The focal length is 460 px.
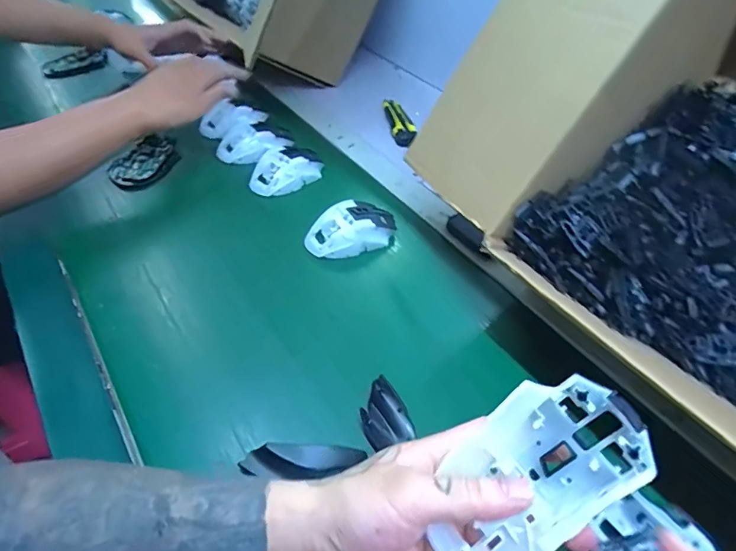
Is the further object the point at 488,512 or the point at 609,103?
the point at 609,103

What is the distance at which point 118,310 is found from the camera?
460 millimetres

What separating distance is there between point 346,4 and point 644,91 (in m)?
0.612

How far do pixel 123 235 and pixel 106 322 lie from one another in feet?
0.515

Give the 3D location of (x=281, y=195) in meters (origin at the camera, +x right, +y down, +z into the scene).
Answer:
(-0.119, -0.110, 0.636)

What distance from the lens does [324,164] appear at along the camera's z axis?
684 millimetres

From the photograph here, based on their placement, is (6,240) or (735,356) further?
(6,240)

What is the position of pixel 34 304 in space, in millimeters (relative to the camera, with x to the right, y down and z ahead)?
(-353, 30, 487)

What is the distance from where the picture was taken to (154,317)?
1.599 feet

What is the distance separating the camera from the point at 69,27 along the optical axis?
0.701 meters

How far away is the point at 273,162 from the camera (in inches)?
24.91

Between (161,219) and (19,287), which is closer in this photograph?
(19,287)

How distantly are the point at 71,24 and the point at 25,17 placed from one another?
8.8 centimetres

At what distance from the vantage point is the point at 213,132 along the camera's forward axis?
2.368 ft

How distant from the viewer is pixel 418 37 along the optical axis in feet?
3.026

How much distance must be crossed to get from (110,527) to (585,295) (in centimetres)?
37.4

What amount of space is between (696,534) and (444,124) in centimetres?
43.3

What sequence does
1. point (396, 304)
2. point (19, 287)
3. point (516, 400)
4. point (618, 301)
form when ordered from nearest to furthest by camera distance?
point (516, 400)
point (618, 301)
point (19, 287)
point (396, 304)

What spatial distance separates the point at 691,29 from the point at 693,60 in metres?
0.057

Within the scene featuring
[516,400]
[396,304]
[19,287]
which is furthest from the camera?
[396,304]

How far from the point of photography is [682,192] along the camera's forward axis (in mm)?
416

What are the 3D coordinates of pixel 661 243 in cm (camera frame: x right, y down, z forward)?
(26.1, -2.9, 40.8)

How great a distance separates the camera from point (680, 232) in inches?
16.05
